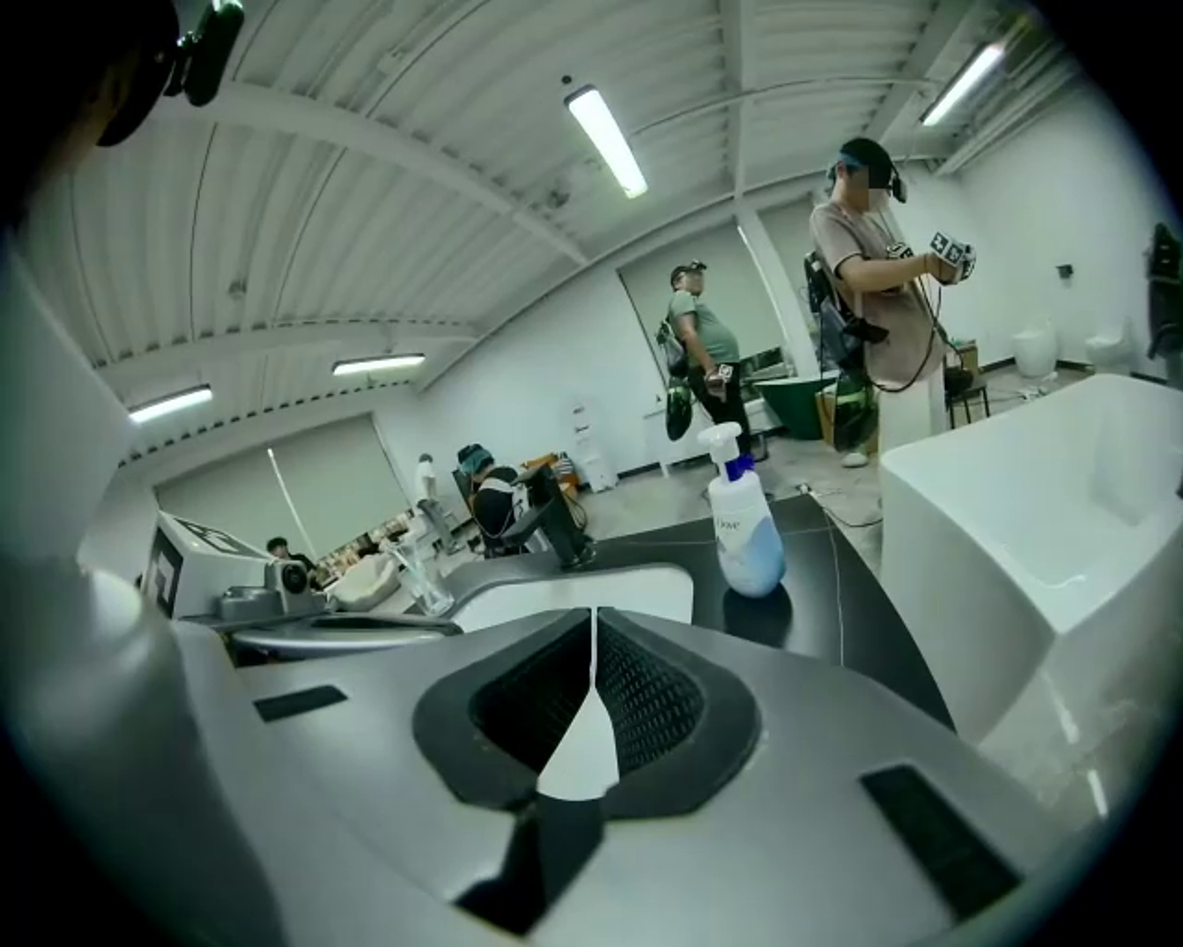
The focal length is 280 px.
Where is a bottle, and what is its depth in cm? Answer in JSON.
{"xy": [745, 518], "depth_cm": 22.0}
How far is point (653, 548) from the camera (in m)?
0.43
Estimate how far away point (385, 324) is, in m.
2.43
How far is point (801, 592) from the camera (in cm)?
22.0
